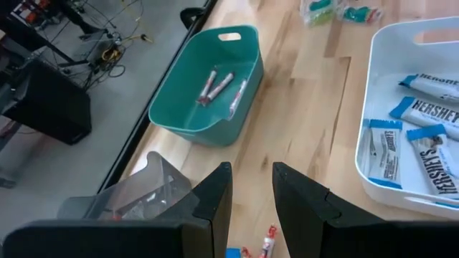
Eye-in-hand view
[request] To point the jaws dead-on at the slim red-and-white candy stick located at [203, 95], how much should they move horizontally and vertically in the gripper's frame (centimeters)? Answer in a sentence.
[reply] The sideways and vertical offset from the gripper's axis to the slim red-and-white candy stick located at [203, 95] is 6.5 cm left and 3.2 cm down.
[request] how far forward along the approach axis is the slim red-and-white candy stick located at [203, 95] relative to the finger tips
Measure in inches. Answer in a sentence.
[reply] The forward offset of the slim red-and-white candy stick located at [203, 95] from the gripper's fingertips along the gripper's pointing direction is 13.4 in.
